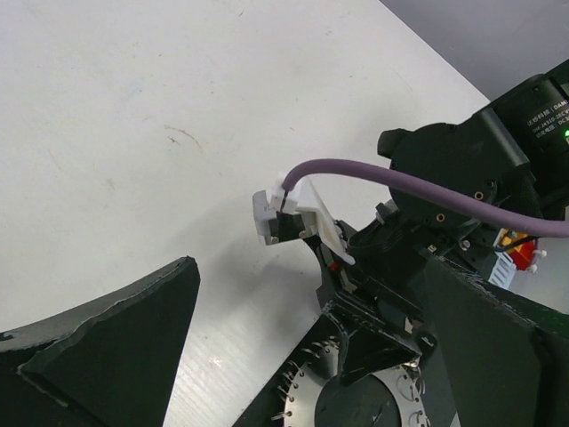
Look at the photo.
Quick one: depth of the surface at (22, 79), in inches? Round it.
15 inches
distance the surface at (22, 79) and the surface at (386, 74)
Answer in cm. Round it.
46 centimetres
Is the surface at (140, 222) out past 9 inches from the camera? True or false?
True
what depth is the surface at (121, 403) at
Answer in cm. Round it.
9 centimetres
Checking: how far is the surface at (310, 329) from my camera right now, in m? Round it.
0.36 metres
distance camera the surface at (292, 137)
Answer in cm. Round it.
47 centimetres
